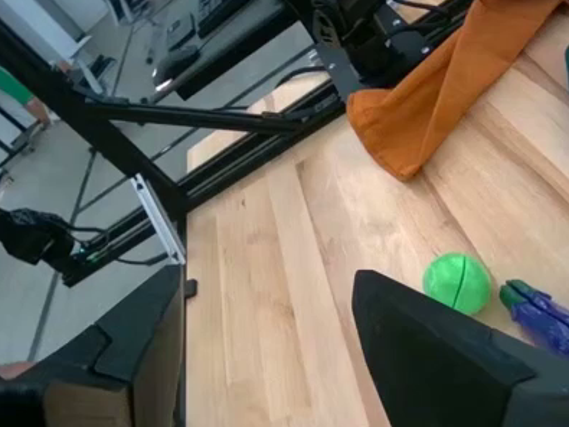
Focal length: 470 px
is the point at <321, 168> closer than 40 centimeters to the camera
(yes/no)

no

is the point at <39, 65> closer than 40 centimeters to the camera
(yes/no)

no

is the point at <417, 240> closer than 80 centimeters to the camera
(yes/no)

yes

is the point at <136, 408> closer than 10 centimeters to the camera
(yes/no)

yes

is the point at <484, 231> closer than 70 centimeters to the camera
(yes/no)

yes

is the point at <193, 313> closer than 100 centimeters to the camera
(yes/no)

yes

